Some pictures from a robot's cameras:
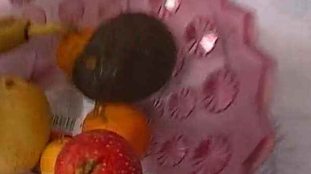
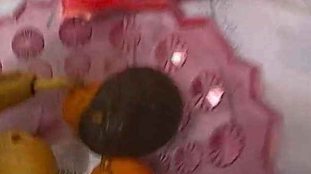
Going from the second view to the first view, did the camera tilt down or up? Down
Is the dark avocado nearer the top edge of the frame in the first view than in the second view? Yes
